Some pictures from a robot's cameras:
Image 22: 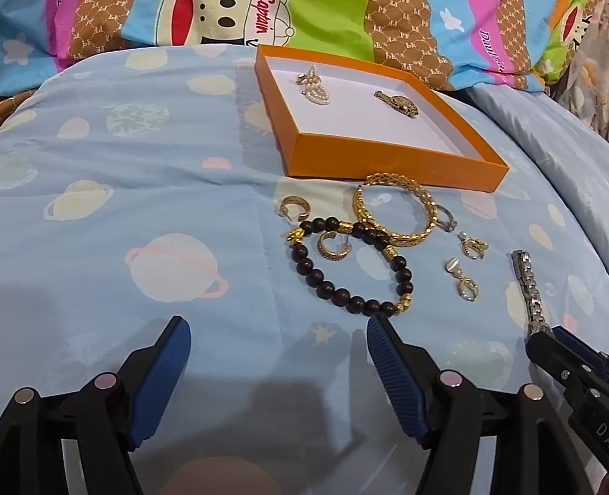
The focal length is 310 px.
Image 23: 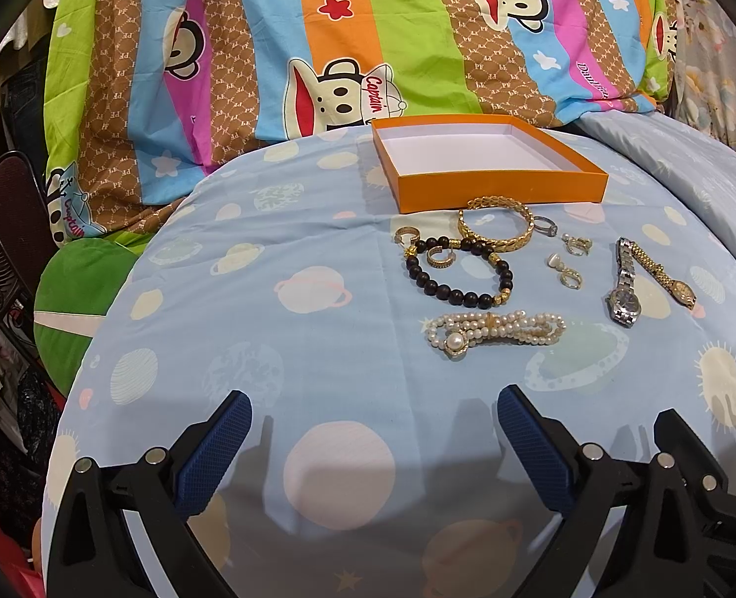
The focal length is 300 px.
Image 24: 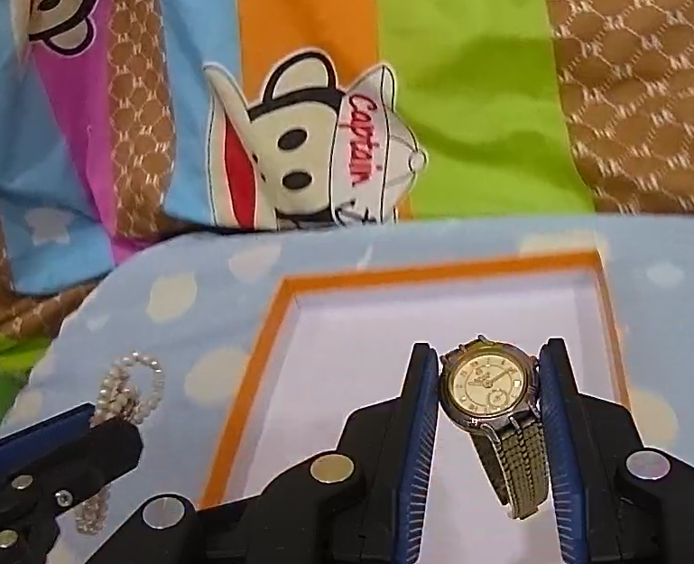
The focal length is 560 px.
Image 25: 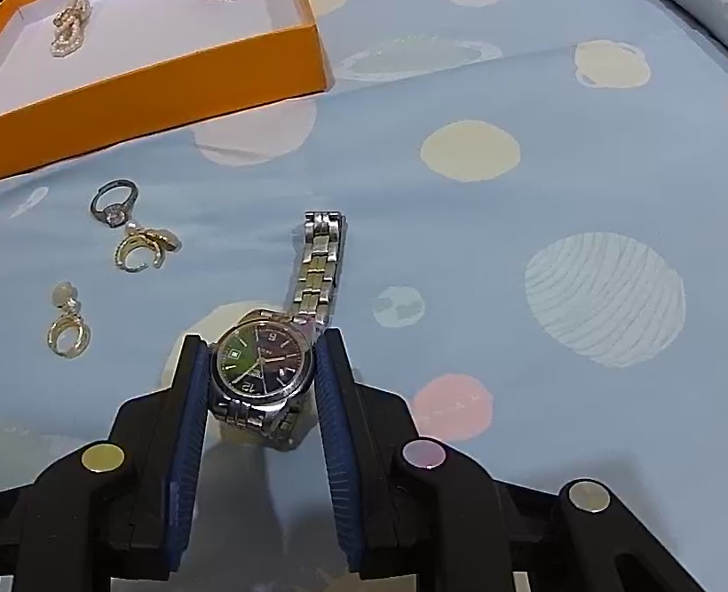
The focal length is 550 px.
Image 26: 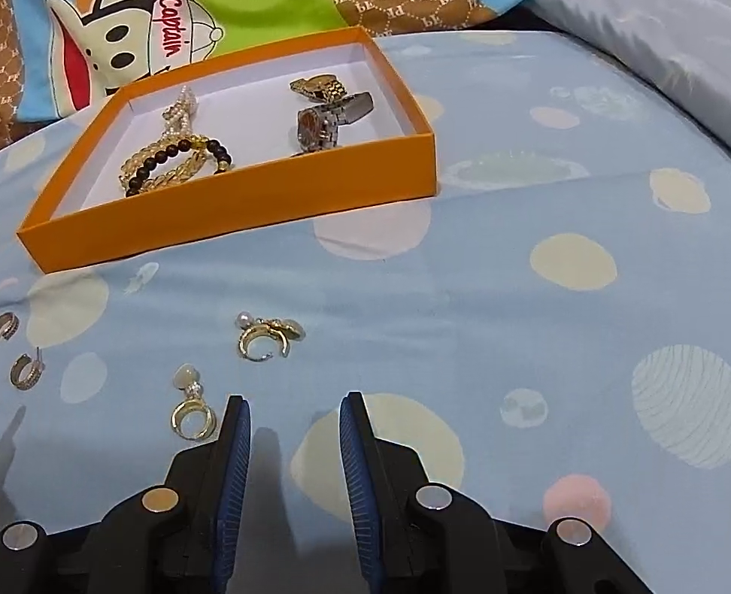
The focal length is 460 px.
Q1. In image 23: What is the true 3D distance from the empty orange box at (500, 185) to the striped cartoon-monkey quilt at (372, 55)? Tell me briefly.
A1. My estimate is 0.415 metres.

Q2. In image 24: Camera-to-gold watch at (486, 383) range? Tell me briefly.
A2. Around 0.118 metres.

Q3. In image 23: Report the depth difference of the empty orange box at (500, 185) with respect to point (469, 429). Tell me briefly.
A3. 0.100 metres.

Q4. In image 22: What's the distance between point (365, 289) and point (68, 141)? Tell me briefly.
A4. It comes to 0.229 metres.

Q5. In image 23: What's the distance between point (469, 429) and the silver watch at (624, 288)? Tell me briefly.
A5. roughly 0.139 metres

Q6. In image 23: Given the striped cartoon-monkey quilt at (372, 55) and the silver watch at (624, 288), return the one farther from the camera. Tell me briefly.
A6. Farther: the striped cartoon-monkey quilt

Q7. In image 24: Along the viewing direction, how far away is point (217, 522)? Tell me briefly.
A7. Depth: 0.078 metres.

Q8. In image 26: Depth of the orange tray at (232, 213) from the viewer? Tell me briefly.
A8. Looks like 0.198 metres.

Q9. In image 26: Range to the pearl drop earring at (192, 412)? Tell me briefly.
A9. Roughly 0.145 metres.

